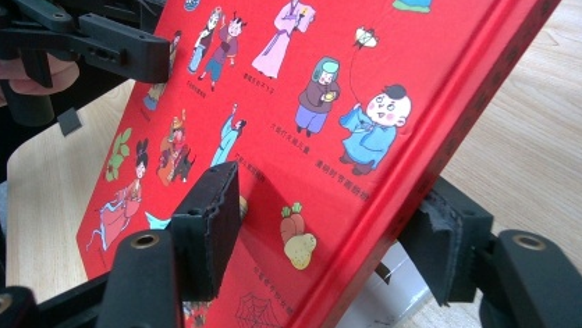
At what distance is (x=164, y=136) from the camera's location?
15.3cm

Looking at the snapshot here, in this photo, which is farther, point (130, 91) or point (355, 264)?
point (130, 91)

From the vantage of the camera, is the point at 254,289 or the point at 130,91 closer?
the point at 254,289

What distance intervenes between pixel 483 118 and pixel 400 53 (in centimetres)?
15.7

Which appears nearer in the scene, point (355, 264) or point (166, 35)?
point (355, 264)

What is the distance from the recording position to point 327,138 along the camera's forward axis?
8.1cm

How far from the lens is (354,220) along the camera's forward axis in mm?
72

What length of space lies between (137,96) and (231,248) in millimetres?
140

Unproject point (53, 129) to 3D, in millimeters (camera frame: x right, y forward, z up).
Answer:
(-261, 330, 38)

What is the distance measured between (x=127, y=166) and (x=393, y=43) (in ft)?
0.529

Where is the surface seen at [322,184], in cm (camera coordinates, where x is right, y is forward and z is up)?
(0.8, 8.0, -0.5)

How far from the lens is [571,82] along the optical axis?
0.194 metres

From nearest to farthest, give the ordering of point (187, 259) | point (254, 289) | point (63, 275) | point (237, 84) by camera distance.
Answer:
point (187, 259)
point (254, 289)
point (237, 84)
point (63, 275)

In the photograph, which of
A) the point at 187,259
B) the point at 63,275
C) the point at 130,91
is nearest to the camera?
the point at 187,259

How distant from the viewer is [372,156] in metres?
0.072

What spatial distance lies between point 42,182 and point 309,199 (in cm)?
30.5

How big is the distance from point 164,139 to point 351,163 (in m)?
0.111

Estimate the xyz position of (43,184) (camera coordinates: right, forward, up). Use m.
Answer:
(-0.225, 0.274, -0.018)

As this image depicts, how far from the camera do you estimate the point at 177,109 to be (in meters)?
0.148

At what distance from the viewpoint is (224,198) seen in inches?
3.02

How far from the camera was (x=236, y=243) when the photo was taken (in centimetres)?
9.7

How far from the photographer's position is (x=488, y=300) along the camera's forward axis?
0.063 metres

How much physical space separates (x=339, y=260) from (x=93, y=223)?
18.2 centimetres
